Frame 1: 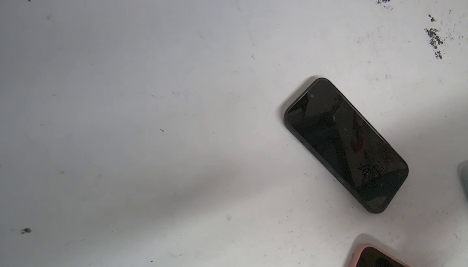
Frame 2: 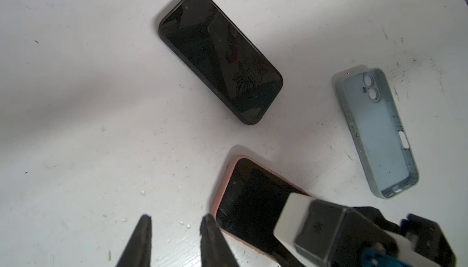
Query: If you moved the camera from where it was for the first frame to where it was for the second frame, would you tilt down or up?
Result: down
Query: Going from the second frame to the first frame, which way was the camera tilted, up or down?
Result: up
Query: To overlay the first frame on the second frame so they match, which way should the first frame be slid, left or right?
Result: left
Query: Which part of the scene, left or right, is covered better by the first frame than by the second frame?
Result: left
